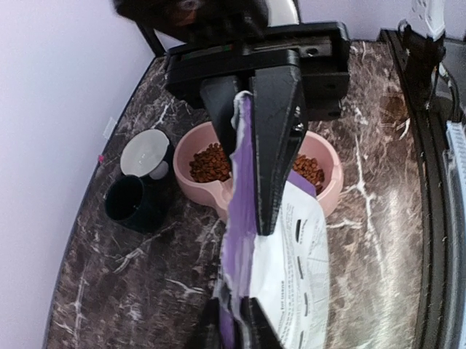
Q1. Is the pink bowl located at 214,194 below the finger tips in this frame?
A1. No.

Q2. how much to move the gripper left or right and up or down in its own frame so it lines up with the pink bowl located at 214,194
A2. 0.024 meters to the left, 0.098 meters down.

